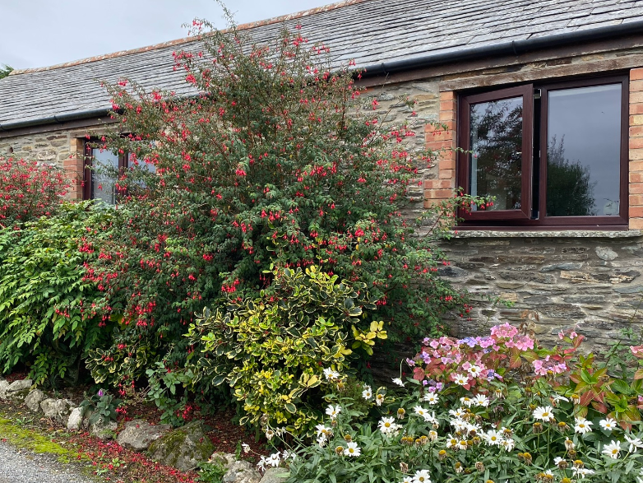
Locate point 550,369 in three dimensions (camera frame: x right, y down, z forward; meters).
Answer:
(1.49, 0.84, 3.57)

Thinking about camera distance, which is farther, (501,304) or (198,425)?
(501,304)

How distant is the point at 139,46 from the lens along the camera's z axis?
495 inches

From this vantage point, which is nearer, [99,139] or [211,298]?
[211,298]

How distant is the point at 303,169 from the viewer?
433 cm

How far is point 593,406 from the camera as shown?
3.30 metres

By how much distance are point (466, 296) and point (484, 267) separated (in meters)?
0.42

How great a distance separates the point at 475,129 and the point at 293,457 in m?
4.34

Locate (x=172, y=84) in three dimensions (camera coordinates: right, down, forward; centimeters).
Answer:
(-249, -261, 863)

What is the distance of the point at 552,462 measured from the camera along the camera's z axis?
10.4 feet

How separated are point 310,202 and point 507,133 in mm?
2752

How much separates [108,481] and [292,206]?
8.21 feet

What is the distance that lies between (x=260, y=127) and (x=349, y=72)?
1.40m

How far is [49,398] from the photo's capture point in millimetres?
5135

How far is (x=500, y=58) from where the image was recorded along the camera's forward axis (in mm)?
5866

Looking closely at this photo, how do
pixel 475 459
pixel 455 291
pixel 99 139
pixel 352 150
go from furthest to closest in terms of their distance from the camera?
pixel 99 139, pixel 455 291, pixel 352 150, pixel 475 459

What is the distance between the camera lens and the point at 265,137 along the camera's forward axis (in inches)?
191

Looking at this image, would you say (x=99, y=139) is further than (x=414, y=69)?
Yes

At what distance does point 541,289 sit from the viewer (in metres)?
5.53

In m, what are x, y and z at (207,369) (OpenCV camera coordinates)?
(-0.90, 1.00, 4.06)

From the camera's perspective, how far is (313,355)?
12.2ft

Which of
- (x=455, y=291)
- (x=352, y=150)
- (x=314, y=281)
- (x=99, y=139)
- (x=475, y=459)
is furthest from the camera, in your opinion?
(x=99, y=139)

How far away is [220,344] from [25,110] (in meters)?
8.50
